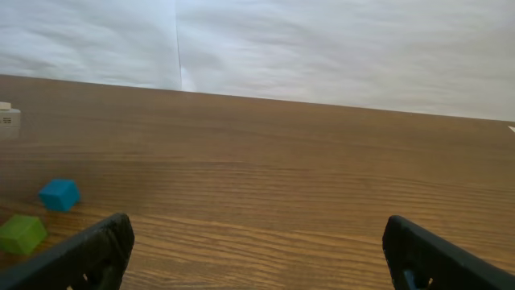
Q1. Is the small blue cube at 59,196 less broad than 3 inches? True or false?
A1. true

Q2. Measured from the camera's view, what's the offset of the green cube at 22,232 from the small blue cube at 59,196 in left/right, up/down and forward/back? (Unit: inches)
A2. left by 0.1 inches, down by 1.1 inches, back by 1.7 inches

